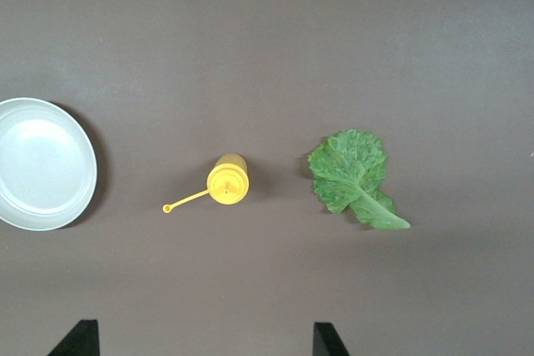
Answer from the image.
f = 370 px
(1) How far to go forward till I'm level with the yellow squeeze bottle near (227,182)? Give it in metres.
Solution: 0.250 m
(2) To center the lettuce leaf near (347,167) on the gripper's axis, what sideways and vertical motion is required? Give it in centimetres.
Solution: 18.0 cm to the right, 6.1 cm up
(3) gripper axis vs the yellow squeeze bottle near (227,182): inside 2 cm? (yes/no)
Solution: No
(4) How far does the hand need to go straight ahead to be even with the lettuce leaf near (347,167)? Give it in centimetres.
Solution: 37.5 cm
